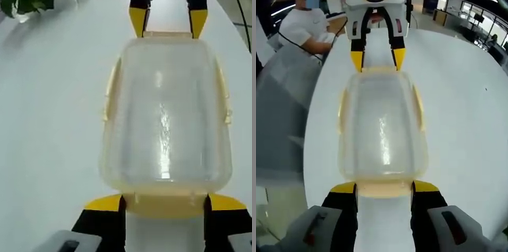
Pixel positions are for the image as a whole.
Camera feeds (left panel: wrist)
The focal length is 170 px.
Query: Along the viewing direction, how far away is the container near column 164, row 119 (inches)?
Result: About 8.1in.
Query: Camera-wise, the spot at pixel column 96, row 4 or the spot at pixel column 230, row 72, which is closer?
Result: Looks like the spot at pixel column 230, row 72.
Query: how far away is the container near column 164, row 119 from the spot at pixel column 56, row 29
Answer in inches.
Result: About 17.0in apart.
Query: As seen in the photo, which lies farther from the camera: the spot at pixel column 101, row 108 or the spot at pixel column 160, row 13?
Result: The spot at pixel column 160, row 13, by depth.
